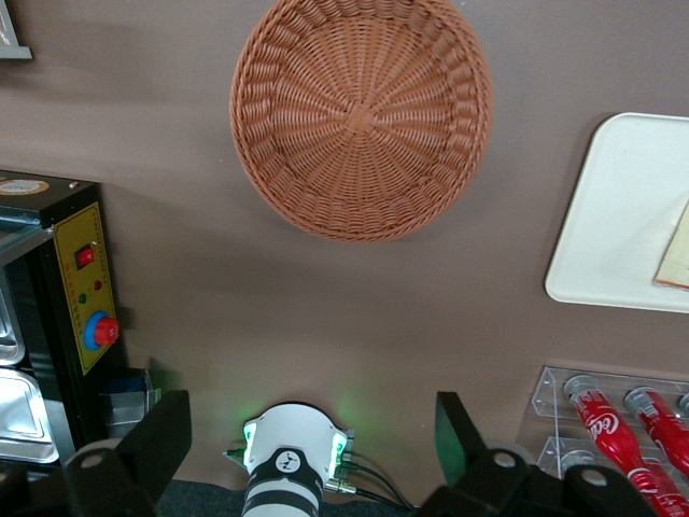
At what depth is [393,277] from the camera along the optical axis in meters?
0.617

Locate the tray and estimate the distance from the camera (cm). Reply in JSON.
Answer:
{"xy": [614, 214], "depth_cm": 55.6}

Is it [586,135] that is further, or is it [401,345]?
[401,345]

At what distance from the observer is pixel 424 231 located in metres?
0.582

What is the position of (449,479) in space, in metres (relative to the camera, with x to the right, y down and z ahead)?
(0.031, 0.066, 0.127)

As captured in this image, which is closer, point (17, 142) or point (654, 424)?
point (17, 142)

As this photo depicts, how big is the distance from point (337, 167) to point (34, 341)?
1.487 feet

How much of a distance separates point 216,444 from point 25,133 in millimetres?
602

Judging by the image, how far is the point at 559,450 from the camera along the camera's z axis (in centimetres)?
69.2

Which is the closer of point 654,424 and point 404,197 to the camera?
point 404,197

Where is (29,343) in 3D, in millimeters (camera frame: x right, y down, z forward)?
(-415, 103, 542)

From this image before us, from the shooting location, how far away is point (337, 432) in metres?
0.736

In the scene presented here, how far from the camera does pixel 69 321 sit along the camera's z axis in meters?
0.544

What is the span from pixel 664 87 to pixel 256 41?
47.0 centimetres

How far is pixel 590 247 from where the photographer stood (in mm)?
579

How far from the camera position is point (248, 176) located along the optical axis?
508 mm

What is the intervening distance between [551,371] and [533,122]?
40.1 cm

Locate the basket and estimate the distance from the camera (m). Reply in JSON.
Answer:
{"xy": [361, 113], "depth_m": 0.510}

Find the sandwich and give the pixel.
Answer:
(678, 253)

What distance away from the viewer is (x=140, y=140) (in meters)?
0.546
